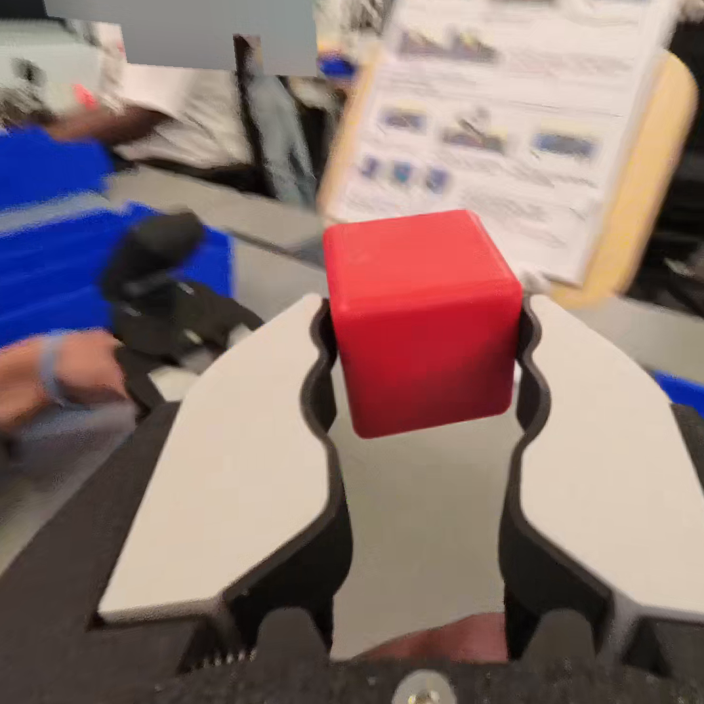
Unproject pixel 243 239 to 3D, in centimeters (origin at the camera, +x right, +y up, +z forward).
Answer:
(-16.5, 18.8, 90.8)

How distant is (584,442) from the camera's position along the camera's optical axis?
7.9 centimetres

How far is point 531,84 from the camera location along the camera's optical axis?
1.544 ft

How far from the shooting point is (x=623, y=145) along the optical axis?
1.387 feet

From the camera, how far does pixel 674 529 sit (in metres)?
0.07

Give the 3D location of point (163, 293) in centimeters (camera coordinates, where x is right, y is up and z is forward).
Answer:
(-12.6, 4.2, 39.5)

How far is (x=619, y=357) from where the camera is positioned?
0.315 ft

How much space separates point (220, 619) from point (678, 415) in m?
0.07

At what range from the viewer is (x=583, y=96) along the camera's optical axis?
1.454 feet

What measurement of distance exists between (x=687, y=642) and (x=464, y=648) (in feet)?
0.89

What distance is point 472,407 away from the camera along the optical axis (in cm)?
13.1

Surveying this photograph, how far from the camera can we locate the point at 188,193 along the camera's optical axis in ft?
3.80

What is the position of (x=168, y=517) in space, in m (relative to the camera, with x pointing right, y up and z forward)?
(-0.023, -0.022, 0.077)

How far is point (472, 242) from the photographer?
0.12 m
